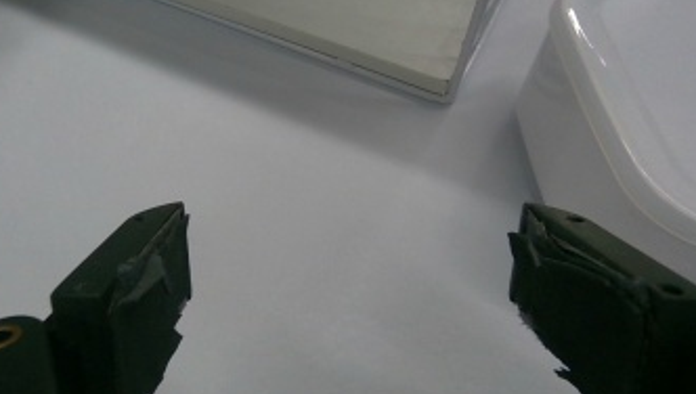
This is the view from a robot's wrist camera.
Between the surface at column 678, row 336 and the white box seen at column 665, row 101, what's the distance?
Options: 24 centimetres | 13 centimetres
13 centimetres
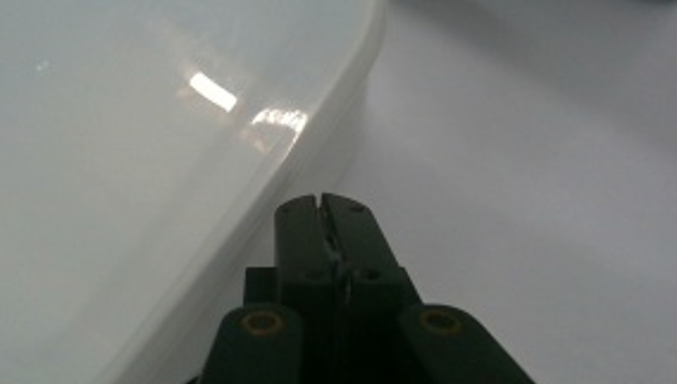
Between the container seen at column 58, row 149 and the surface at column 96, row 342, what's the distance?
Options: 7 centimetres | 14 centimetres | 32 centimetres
7 centimetres
